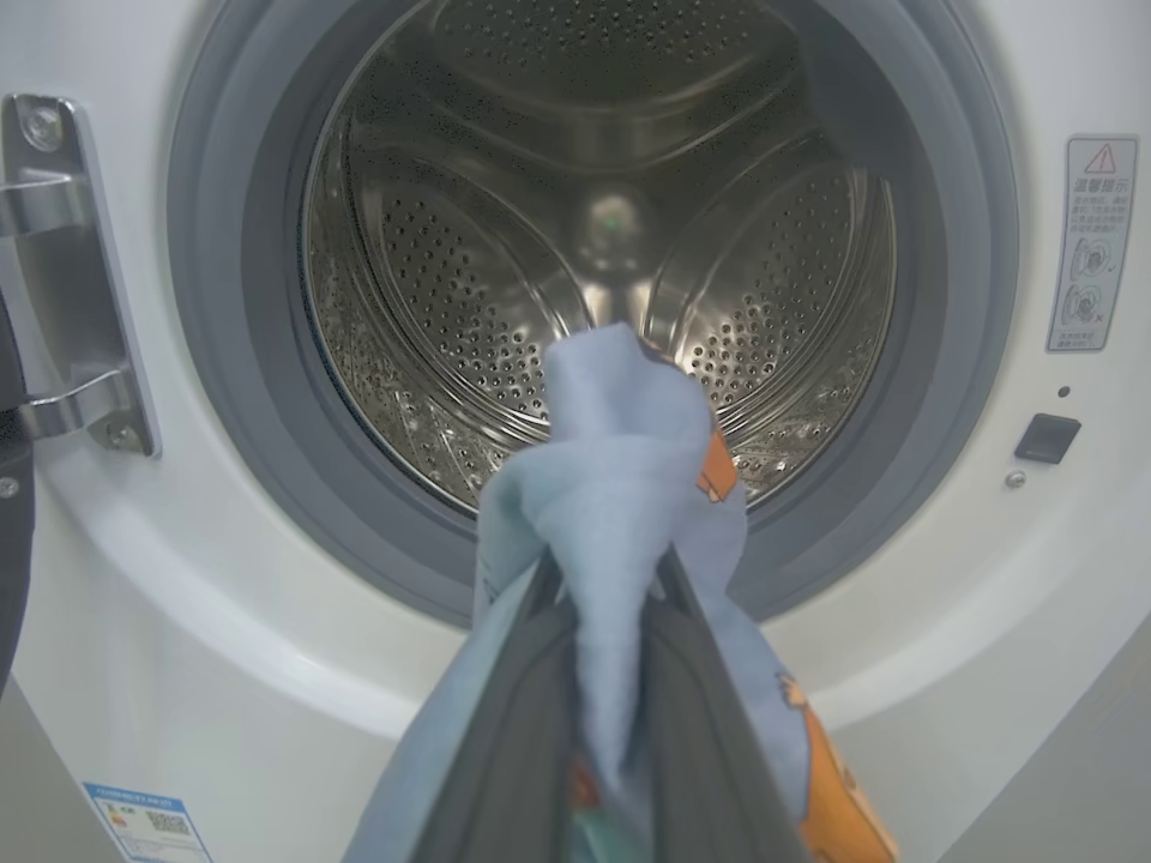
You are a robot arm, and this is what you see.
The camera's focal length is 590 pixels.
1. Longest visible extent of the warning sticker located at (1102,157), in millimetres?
Around 81 mm long.
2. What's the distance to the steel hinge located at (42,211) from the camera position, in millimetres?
190 mm, roughly.
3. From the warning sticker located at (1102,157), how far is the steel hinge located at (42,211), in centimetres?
36.8 cm
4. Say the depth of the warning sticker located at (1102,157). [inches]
Roughly 7.8 in from the viewpoint.
